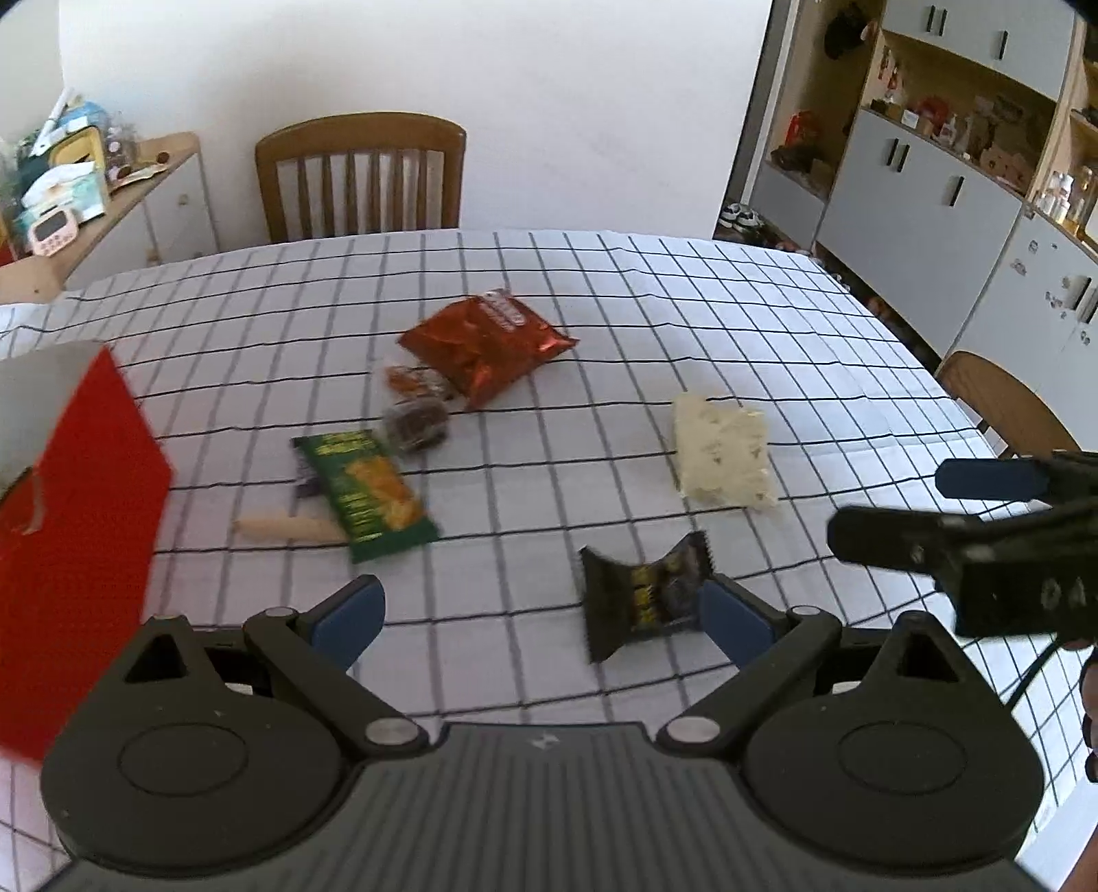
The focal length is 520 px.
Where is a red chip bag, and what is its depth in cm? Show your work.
Pixel: (488, 347)
Edges: (460, 299), (513, 383)
Apparent span = √((513 − 460)² + (383 − 299)²) = 99 px
Actual span ≈ 6.6 cm
Depth = focal length × actual span ÷ apparent span = 520 × 6.6 ÷ 99 = 34.7 cm
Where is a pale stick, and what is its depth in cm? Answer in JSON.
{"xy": [285, 529], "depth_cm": 25.6}
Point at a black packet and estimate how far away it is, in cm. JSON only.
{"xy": [642, 594], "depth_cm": 22.6}
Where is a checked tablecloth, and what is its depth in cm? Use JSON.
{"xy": [618, 289], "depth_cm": 46.2}
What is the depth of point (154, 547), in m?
0.235
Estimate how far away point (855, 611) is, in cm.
25.7
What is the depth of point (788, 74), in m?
2.029
